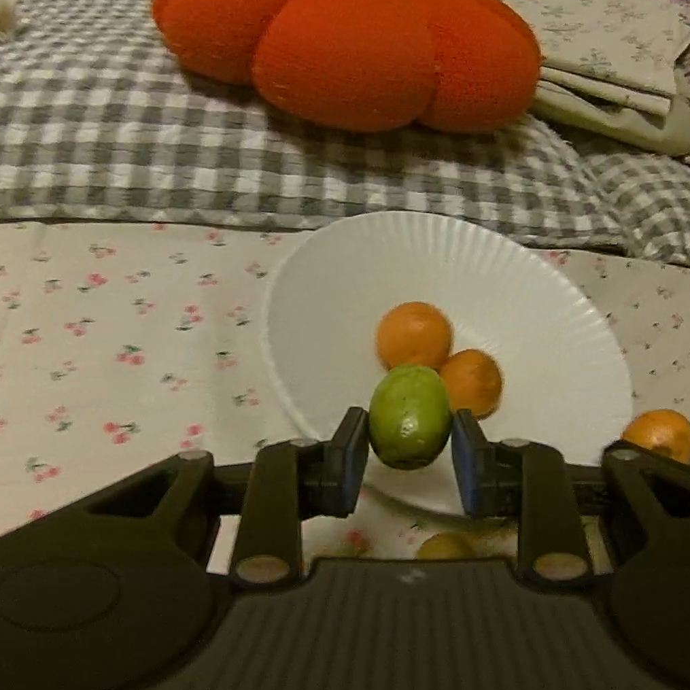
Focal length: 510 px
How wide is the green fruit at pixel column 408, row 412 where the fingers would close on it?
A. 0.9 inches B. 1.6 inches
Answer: A. 0.9 inches
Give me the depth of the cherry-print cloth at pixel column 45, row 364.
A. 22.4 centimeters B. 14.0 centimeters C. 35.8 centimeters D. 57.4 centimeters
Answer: A. 22.4 centimeters
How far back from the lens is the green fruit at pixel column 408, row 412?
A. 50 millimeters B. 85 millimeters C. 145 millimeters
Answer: C. 145 millimeters
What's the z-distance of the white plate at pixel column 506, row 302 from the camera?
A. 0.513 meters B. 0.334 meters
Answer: B. 0.334 meters
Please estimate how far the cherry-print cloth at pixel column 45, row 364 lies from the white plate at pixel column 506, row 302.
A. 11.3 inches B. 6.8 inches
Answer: A. 11.3 inches
